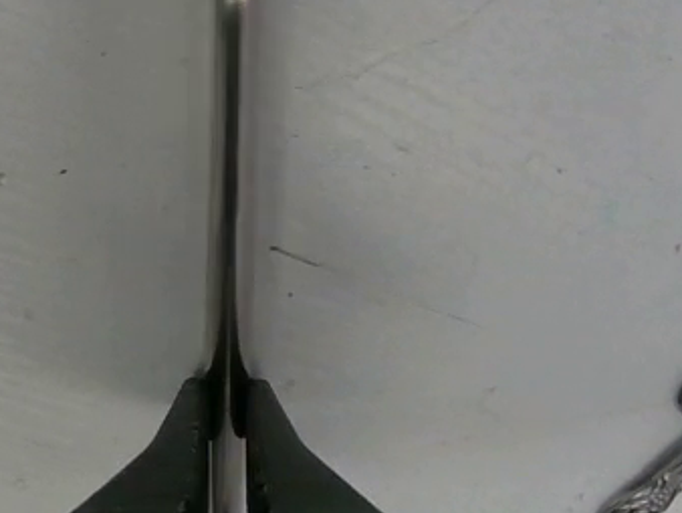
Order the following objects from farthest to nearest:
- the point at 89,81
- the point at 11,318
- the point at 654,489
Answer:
the point at 654,489 → the point at 11,318 → the point at 89,81

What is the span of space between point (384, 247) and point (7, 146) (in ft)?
0.207

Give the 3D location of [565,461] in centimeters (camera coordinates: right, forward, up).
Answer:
(4.9, 17.9, -4.5)

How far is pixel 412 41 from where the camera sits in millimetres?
116

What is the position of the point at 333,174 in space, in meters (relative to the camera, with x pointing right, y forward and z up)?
(-0.001, 0.127, 0.013)

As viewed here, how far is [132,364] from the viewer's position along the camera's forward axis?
5.66 inches

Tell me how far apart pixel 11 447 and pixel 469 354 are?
0.092 metres

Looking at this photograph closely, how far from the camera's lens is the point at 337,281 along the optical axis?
0.140 metres

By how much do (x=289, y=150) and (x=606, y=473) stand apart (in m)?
0.111

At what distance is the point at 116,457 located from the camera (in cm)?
15.8

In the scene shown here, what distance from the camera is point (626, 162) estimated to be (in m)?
0.135

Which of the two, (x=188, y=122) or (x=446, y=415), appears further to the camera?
(x=446, y=415)

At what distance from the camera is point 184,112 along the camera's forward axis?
0.116m

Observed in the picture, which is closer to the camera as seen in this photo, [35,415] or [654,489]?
[35,415]

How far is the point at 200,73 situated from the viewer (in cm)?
11.3

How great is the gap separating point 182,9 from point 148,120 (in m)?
0.017

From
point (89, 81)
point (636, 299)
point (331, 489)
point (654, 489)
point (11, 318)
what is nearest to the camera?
point (331, 489)

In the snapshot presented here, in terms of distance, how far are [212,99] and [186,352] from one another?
0.165ft

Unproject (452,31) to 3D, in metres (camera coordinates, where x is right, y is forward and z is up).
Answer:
(0.016, 0.116, 0.032)

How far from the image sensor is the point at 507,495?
184 mm

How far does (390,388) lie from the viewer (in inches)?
6.20

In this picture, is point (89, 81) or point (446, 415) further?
point (446, 415)

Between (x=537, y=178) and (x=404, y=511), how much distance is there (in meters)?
0.087
